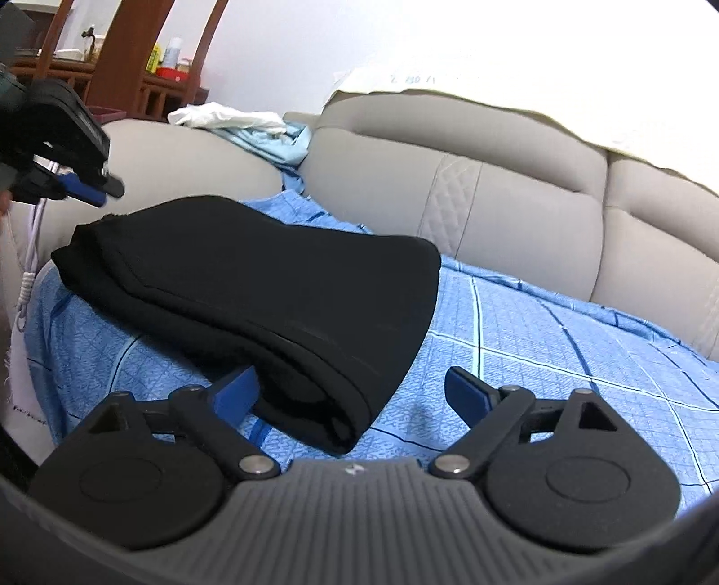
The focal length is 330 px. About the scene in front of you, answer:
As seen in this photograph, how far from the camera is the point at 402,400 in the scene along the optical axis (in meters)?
0.19

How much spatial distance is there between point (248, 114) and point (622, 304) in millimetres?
900

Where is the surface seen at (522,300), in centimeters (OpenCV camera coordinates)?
(24.2, 1.8, 42.8)

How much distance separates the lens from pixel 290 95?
1.01 m

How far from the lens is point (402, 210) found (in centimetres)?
65.1

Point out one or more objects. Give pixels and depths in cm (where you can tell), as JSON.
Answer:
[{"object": "backrest", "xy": [516, 216], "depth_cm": 59.1}, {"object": "black pants", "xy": [269, 288]}, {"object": "blue checked sheet", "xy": [561, 373], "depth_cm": 23.7}]

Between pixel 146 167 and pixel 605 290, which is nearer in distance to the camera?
pixel 146 167

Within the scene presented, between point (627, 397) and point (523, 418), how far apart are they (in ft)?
0.82

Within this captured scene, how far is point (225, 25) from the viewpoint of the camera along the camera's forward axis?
1.09 m

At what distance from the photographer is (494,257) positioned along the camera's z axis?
594mm

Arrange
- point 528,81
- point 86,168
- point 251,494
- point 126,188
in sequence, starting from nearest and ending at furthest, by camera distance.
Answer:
1. point 251,494
2. point 86,168
3. point 126,188
4. point 528,81

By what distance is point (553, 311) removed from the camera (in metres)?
0.42

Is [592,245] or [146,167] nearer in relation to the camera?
[146,167]

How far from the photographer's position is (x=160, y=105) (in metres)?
1.00

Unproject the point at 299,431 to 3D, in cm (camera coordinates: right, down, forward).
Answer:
(-2.4, 6.9, 14.9)

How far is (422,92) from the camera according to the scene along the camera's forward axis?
682 mm

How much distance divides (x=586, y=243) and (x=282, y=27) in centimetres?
123.3

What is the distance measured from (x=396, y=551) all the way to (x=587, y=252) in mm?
712
